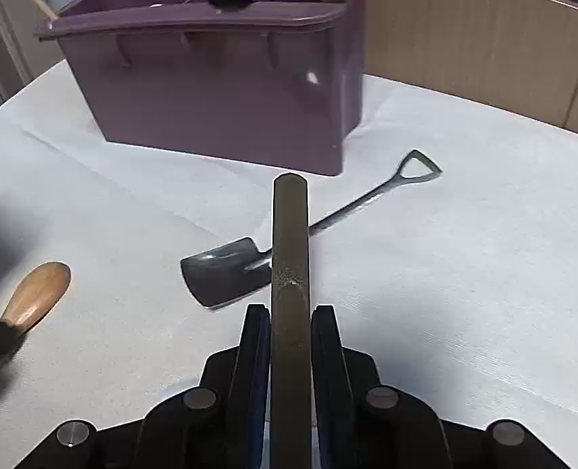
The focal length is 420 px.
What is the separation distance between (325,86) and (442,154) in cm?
9.3

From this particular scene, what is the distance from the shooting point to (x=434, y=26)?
0.247 metres

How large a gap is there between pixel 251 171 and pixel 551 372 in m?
0.192

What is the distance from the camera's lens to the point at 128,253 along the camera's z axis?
0.701ft

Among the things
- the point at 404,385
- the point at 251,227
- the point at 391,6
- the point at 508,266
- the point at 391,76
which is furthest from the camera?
the point at 391,76

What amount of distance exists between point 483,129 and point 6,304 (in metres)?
0.314

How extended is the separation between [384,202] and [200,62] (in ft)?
0.395

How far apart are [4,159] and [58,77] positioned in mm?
122

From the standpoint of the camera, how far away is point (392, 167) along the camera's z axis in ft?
0.765

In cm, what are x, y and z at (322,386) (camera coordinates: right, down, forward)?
(0.8, 3.5, 9.1)

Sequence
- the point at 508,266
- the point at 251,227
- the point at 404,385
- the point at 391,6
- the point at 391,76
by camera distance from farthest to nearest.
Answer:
the point at 391,76, the point at 391,6, the point at 251,227, the point at 508,266, the point at 404,385

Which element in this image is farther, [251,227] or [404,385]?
[251,227]

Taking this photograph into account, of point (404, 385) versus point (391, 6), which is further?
point (391, 6)

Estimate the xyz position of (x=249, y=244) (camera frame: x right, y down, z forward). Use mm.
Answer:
(-20, 5, 210)

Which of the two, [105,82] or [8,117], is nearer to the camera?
[105,82]

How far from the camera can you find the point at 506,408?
5.65 inches

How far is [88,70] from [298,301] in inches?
7.94

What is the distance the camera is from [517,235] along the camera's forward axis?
19.4 centimetres

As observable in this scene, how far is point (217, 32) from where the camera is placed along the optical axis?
0.175m

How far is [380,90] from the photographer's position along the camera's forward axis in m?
0.283

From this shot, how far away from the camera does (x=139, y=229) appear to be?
0.224 metres

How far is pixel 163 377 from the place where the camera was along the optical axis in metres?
0.170

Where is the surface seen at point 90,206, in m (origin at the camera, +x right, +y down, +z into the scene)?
(-0.124, -0.016, 0.240)
